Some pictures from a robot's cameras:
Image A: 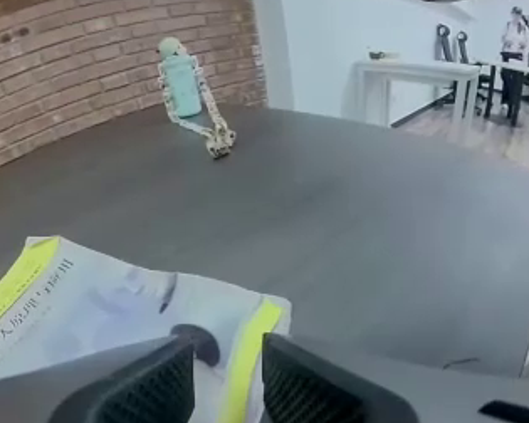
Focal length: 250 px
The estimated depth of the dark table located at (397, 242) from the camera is 8.3 inches.
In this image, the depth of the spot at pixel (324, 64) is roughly 57.9 inches.
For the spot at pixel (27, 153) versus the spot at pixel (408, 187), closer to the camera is the spot at pixel (408, 187).
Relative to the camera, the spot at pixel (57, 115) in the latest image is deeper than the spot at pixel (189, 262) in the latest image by 24.1 inches.
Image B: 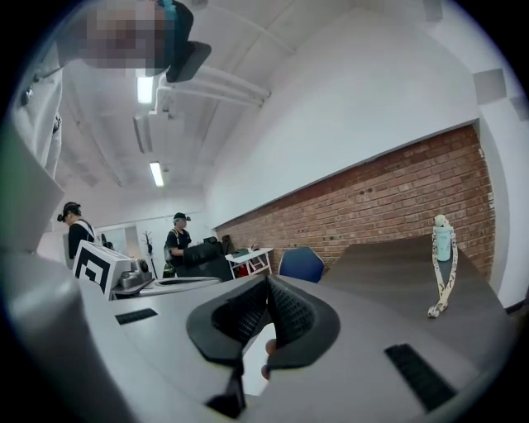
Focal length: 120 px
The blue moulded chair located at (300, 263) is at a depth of 49.6 inches.
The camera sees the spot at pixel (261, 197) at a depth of 75.7 inches.
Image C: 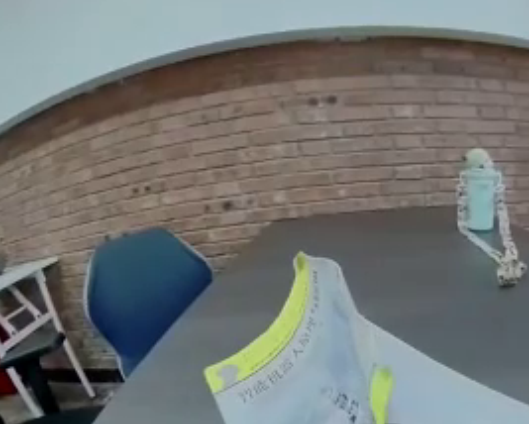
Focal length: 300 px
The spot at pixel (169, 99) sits 55.4 inches from the camera.
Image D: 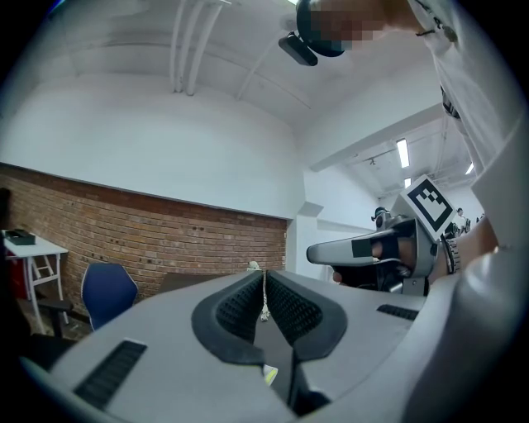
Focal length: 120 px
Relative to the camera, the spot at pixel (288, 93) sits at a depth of 62.6 inches.
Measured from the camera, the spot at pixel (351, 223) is 106.7 inches away.
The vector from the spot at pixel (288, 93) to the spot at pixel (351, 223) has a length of 119.9 inches.
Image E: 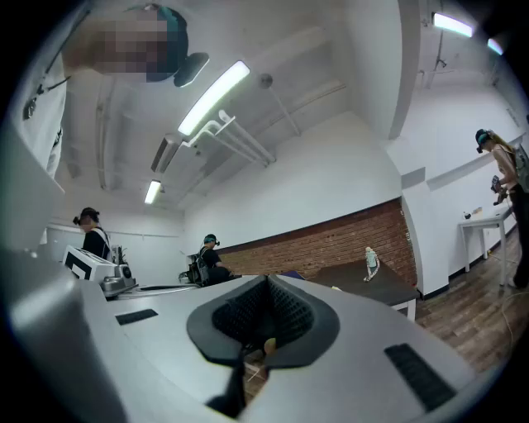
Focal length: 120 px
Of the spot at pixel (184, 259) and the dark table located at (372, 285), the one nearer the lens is the dark table located at (372, 285).
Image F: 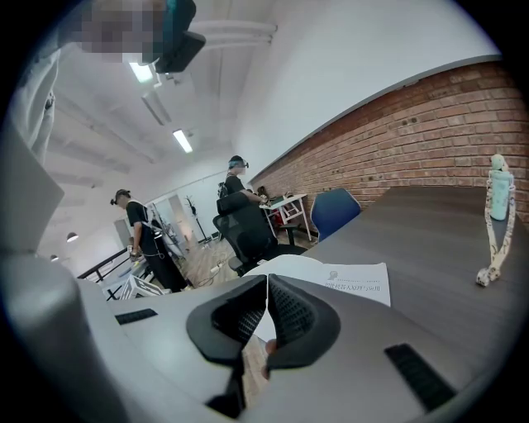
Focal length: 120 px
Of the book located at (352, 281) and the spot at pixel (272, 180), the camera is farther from the spot at pixel (272, 180).
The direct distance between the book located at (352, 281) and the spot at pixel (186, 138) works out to 161.3 inches.
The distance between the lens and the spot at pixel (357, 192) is 45.3 inches.
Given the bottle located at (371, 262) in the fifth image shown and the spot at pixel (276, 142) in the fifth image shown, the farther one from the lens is the spot at pixel (276, 142) in the fifth image shown.
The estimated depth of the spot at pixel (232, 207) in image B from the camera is 109.5 inches.
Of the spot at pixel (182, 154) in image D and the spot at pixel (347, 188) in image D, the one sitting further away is the spot at pixel (347, 188) in image D.
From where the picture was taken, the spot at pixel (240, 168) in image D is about 58.1 inches away.
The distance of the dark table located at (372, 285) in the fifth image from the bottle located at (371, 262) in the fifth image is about 20.5 inches.
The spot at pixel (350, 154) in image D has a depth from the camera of 56.1 inches.
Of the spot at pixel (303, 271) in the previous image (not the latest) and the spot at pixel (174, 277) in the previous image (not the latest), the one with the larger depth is the spot at pixel (174, 277) in the previous image (not the latest).
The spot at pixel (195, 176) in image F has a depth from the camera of 164.0 inches.
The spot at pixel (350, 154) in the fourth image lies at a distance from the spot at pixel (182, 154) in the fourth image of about 80.4 inches.
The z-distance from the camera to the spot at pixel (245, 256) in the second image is 75.9 inches.
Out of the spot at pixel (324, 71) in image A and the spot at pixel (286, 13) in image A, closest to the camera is the spot at pixel (286, 13) in image A.
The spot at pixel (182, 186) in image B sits 165.6 inches from the camera.
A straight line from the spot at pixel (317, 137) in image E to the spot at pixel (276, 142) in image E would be 33.7 inches long.
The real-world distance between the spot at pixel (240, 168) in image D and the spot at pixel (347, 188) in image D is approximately 111.4 inches.
